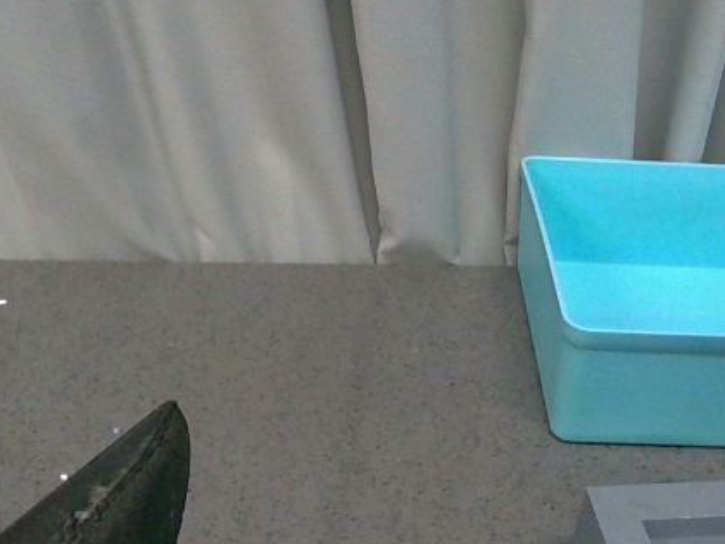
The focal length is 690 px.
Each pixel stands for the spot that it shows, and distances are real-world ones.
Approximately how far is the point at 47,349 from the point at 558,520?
0.39 meters

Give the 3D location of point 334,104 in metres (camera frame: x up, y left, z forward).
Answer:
(0.132, 0.022, 0.553)

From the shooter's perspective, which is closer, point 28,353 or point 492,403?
point 492,403

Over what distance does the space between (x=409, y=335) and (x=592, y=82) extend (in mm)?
247

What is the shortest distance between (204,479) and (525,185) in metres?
0.32

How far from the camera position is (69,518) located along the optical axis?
0.243 ft

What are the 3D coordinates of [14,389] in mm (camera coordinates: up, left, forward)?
(-83, 245, 495)

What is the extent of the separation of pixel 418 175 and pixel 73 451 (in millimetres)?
324

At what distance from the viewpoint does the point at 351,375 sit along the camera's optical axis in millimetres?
503

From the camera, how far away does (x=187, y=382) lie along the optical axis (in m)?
0.50

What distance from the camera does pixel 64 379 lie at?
0.50m

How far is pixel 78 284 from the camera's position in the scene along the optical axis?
611mm

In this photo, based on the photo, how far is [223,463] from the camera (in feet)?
1.42

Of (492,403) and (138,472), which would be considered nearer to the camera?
(138,472)

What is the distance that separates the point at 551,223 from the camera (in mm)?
609

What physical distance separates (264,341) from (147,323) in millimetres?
99

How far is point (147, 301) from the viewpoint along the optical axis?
590mm

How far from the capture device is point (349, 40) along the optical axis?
535 mm

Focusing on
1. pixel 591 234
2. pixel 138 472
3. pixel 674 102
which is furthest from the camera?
pixel 591 234

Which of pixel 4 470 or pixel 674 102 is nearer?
pixel 4 470

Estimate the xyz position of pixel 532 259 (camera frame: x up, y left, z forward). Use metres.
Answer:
(0.009, -0.127, 0.507)

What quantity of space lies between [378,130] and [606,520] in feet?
1.13

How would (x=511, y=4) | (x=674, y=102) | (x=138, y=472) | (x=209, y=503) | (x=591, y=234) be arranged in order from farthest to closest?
(x=591, y=234) → (x=674, y=102) → (x=511, y=4) → (x=209, y=503) → (x=138, y=472)
